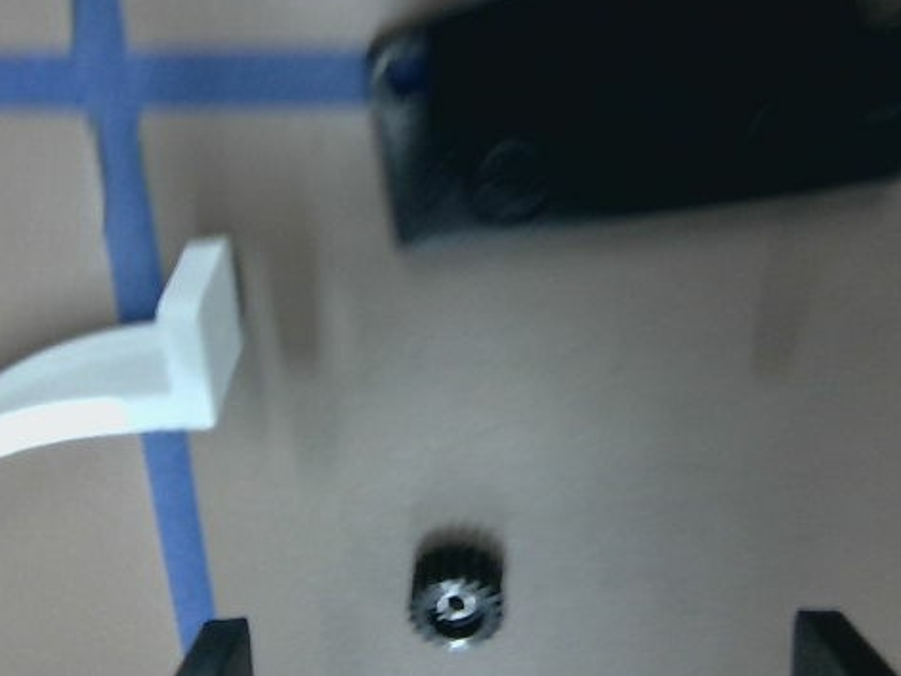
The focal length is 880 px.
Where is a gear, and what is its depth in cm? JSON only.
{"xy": [457, 575], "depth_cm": 19.7}
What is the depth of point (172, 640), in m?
0.218
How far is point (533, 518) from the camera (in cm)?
19.8
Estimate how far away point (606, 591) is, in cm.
20.7
